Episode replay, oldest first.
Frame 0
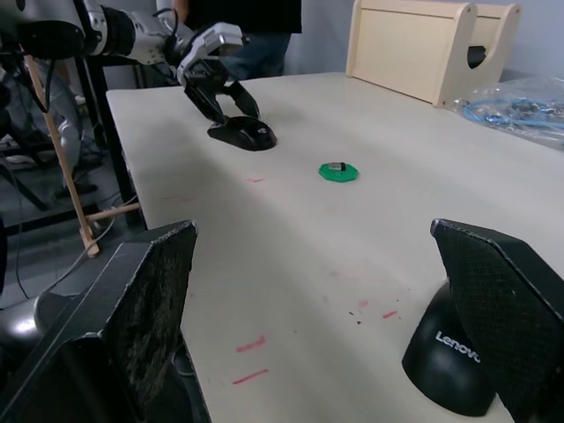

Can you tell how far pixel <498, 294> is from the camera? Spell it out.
Seven centimetres
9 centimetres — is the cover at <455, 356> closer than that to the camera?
No
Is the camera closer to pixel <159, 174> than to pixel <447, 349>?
No
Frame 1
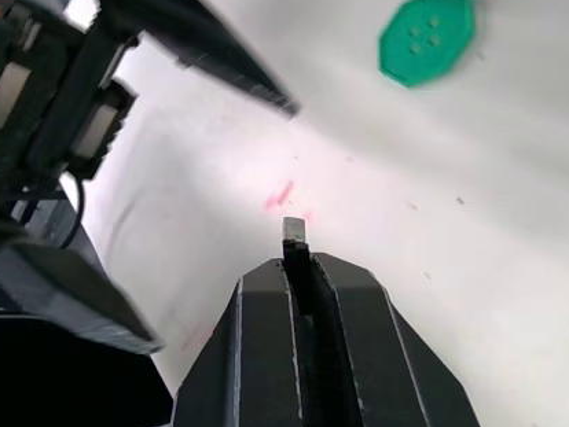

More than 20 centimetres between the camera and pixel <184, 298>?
Yes
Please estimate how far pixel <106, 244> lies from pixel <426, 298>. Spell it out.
Twenty-six centimetres
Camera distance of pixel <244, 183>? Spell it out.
Thirty centimetres
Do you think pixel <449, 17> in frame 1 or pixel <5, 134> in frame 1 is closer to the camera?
Pixel <5, 134> in frame 1
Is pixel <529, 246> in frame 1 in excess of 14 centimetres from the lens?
Yes
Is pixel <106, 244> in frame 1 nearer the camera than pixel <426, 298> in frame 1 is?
No
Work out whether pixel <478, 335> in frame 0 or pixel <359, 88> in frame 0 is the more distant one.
Pixel <359, 88> in frame 0
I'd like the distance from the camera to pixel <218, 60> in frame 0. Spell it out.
Fifty centimetres
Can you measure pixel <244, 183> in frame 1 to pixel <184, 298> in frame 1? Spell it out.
Eight centimetres
